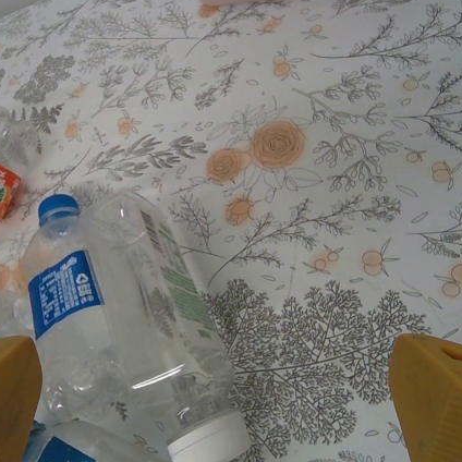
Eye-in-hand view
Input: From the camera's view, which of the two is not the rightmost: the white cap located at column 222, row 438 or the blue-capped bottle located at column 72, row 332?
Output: the blue-capped bottle
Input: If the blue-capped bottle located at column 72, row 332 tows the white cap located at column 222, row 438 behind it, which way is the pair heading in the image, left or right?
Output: left
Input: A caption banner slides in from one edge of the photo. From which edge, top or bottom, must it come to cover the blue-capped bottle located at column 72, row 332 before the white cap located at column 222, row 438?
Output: top
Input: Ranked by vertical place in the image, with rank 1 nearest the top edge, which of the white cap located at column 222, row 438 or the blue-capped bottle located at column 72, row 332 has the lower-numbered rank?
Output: the blue-capped bottle
